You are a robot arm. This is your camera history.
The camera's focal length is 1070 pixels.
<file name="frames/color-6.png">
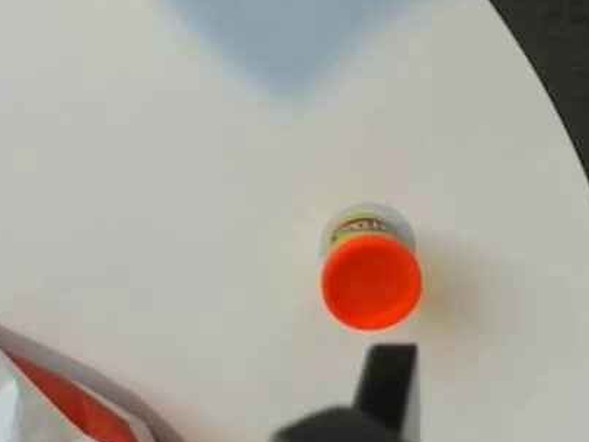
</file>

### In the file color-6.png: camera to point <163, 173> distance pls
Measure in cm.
Roughly 57.3cm

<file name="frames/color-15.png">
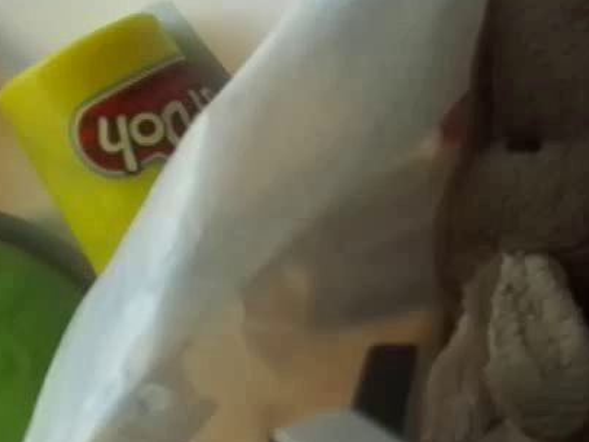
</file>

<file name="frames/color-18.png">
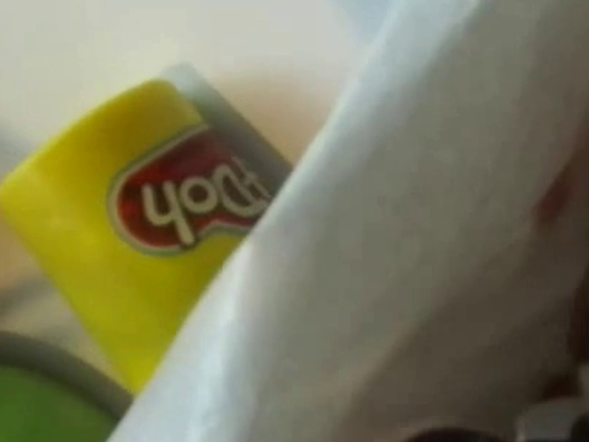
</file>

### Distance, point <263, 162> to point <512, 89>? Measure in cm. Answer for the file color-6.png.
Roughly 13.7cm

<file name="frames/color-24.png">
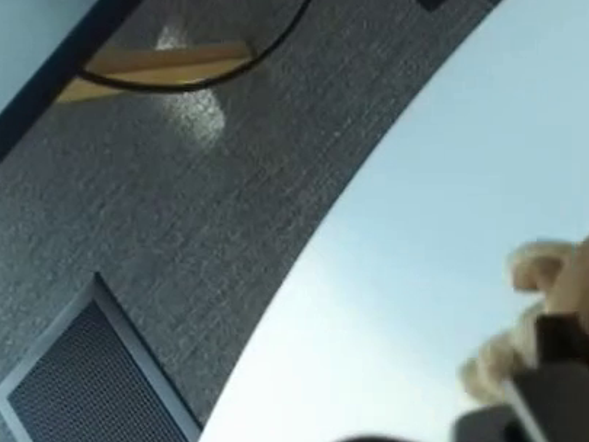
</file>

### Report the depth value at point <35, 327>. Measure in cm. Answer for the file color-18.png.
Roughly 25.9cm

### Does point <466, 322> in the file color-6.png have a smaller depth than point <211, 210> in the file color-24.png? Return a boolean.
True

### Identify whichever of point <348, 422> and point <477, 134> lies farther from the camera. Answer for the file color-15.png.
Point <477, 134>

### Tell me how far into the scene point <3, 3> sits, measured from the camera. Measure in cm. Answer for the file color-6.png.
Roughly 54.0cm

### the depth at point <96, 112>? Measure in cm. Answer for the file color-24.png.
Roughly 143.3cm

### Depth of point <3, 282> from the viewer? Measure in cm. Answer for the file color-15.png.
Roughly 26.8cm

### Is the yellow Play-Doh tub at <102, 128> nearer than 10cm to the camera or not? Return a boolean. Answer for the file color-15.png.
False

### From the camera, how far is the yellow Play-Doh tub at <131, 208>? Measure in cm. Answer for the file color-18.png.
Roughly 18.8cm

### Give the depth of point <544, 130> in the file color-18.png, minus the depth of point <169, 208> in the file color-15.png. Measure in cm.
-2.7cm

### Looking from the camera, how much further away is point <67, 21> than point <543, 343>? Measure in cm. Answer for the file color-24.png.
Roughly 21.8cm

